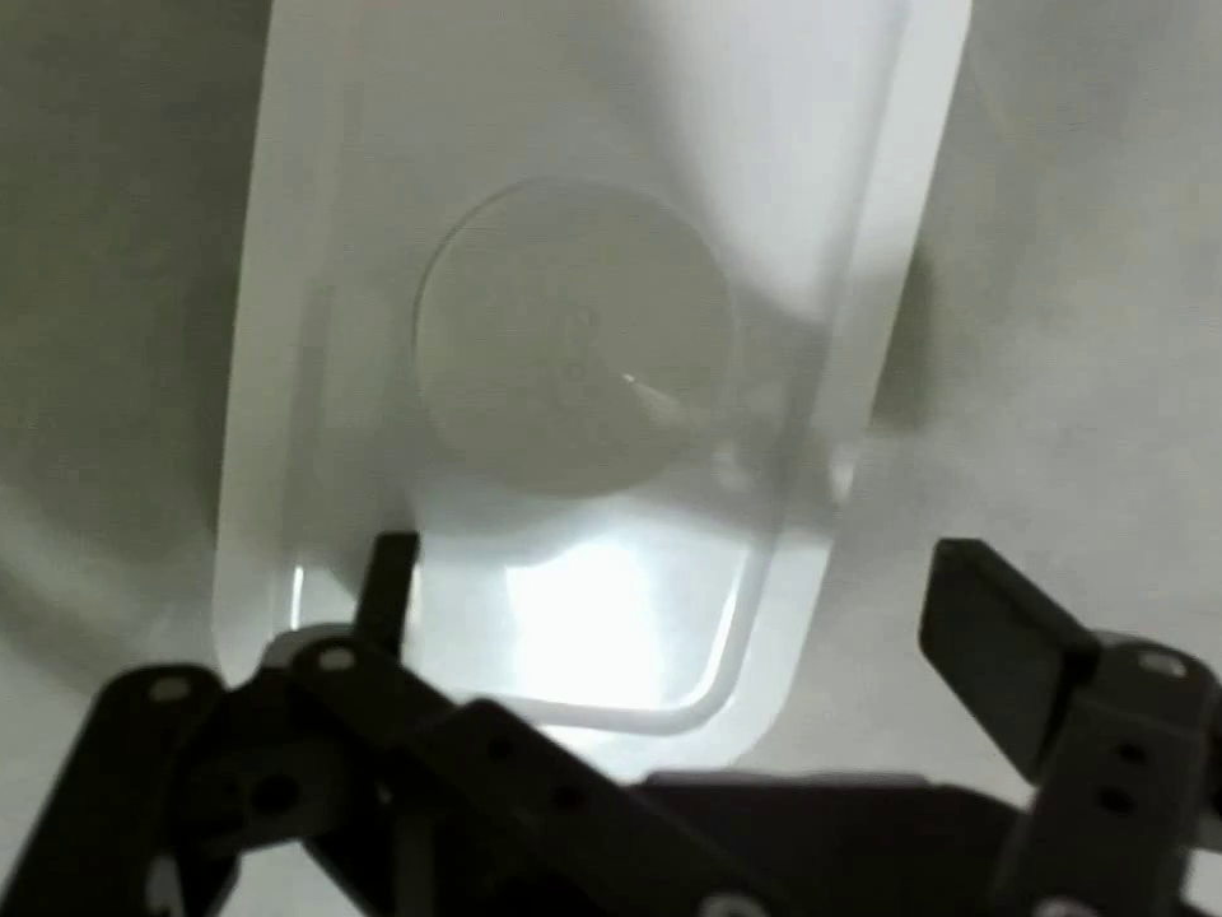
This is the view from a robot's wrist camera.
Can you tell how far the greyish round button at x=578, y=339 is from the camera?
0.177 metres
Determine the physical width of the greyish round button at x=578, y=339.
0.063 metres
